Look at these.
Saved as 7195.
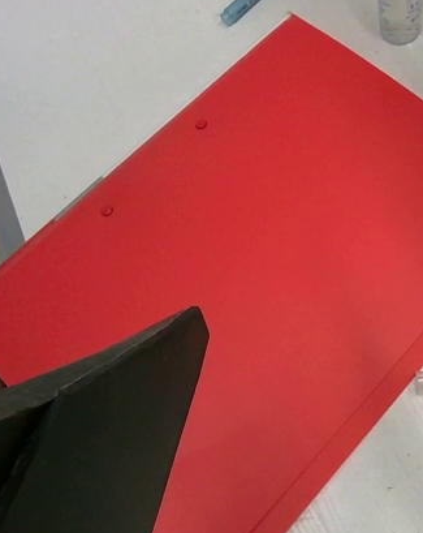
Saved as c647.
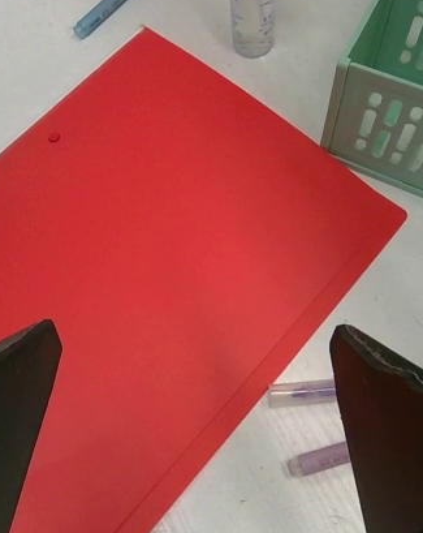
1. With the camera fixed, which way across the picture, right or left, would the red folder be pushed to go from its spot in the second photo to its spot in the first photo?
Right.
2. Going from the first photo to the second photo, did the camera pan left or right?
Right.
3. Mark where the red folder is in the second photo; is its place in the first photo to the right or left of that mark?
Right.
